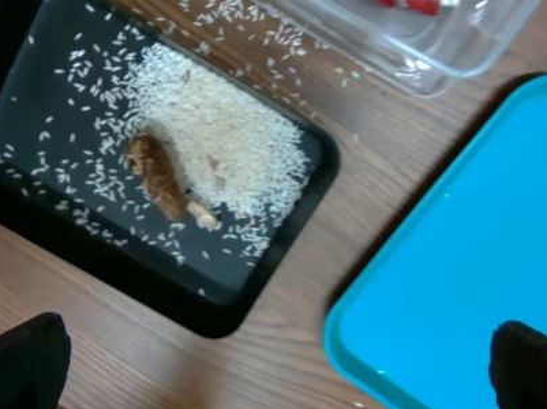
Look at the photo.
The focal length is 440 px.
Prompt: how far forward along the gripper's axis is the black tray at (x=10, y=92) relative to the finger tips
(Unit: mm) No need to be exact. Answer in JSON.
Response: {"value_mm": 272}

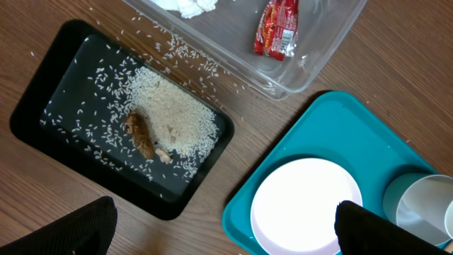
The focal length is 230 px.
Prompt: how far forward along the gripper's axis is the white plate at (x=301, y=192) relative to the finger tips
(Unit: mm) No need to be exact. Answer in JSON.
Response: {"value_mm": 230}

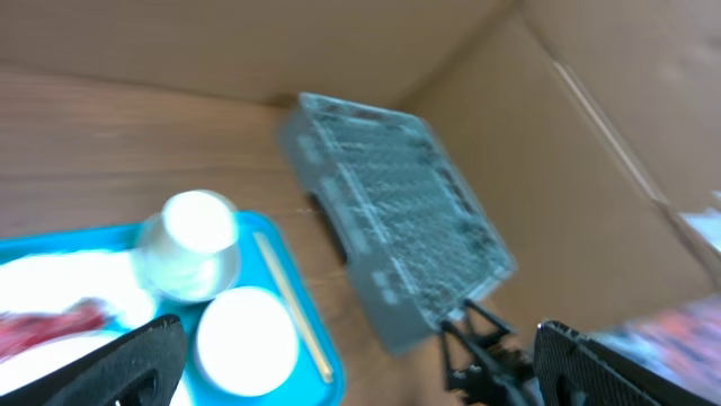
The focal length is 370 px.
Prompt: how far forward along the gripper's axis is the teal tray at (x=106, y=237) relative to the finger tips
(Unit: mm) No need to be exact. Answer in JSON.
Response: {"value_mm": 274}

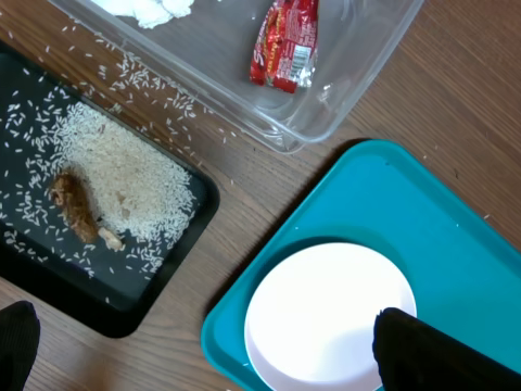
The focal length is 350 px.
Prompt: how far forward along the gripper's axis is the red wrapper relative to the finger tips
(Unit: mm) No need to be exact. Answer in JSON.
Response: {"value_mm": 279}

